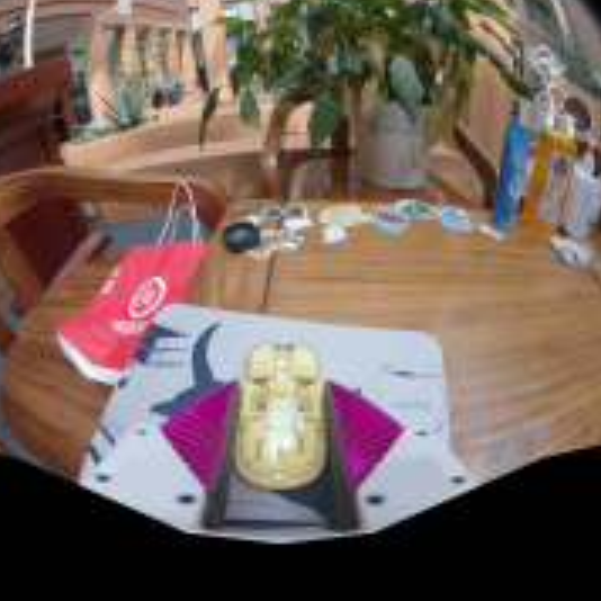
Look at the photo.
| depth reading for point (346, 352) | 23.0 cm |
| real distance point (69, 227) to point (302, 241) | 138.9 cm |
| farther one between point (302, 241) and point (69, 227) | point (69, 227) |
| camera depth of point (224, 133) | 152.9 cm |
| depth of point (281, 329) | 24.8 cm |
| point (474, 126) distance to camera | 111.2 cm |
